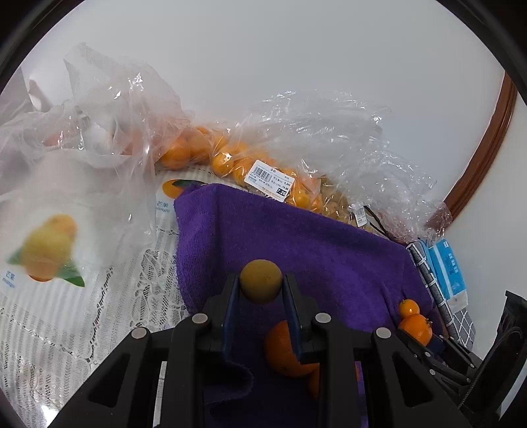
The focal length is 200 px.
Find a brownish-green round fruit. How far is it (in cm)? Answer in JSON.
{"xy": [260, 277], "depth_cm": 11.2}
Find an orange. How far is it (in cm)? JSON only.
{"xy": [280, 357], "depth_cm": 10.2}
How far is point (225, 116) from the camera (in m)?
0.268
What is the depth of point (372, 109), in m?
0.258
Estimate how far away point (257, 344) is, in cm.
12.5
